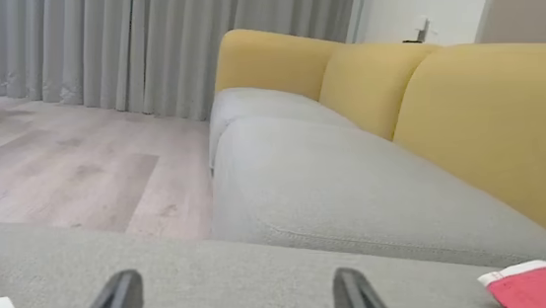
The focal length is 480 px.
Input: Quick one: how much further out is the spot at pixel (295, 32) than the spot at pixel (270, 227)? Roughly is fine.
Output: 315 centimetres
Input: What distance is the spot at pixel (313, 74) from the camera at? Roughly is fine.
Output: 298 centimetres
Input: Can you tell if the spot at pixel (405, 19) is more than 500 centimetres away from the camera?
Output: no
